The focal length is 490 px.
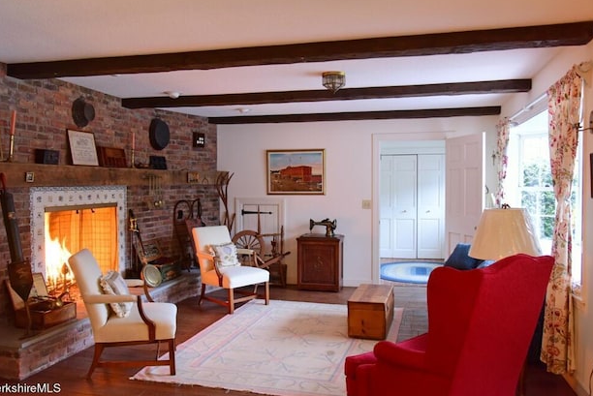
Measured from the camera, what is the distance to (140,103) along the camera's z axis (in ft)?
18.0

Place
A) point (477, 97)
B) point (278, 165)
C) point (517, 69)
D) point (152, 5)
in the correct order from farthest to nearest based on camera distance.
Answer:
point (278, 165), point (477, 97), point (517, 69), point (152, 5)

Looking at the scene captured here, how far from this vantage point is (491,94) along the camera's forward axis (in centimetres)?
527

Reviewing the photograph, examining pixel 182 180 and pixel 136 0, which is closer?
pixel 136 0

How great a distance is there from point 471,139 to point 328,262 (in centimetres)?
238

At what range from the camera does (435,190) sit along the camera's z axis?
29.9ft

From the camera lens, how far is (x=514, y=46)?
124 inches

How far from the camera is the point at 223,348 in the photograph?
4311mm

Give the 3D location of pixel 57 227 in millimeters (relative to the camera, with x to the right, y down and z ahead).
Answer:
(-2421, 295, 4969)

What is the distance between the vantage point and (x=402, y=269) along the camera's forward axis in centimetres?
812

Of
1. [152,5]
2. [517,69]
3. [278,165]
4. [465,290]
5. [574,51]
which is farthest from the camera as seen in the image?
[278,165]

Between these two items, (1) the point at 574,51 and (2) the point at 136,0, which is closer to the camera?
(2) the point at 136,0

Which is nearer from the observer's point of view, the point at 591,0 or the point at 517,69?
the point at 591,0

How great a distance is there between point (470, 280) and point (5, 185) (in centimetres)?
337

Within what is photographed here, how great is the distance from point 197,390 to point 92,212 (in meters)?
2.69

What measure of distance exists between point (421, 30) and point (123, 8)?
1.78 meters

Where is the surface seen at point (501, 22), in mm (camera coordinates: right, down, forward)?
(1232, -1054, 2969)

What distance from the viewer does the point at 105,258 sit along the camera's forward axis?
18.1ft

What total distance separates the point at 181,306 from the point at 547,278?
4198 millimetres

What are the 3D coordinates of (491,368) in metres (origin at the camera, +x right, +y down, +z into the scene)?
(0.99, 0.87, 2.50)

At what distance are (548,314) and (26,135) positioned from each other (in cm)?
441

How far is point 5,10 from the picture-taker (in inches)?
108

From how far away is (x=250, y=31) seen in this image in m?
3.11
